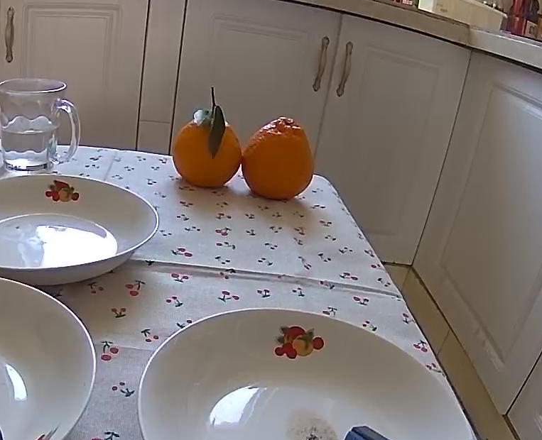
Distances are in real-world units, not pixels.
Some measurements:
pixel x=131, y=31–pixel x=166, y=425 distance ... 115 centimeters.
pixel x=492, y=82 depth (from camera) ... 122 centimeters.
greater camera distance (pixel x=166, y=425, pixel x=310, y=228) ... Pixel x=310, y=228.
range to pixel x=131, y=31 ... 120 centimeters.
